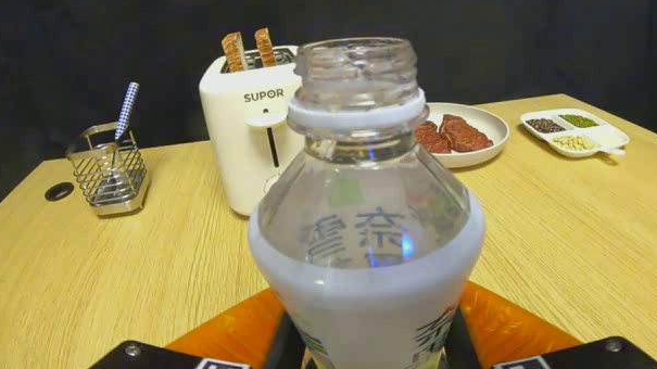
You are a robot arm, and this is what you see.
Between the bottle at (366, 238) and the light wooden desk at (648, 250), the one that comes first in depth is the bottle.
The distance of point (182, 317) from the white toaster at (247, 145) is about 17.7 cm.
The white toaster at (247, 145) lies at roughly 29.8 cm from the camera.
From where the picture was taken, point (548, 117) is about 49.0 cm away.
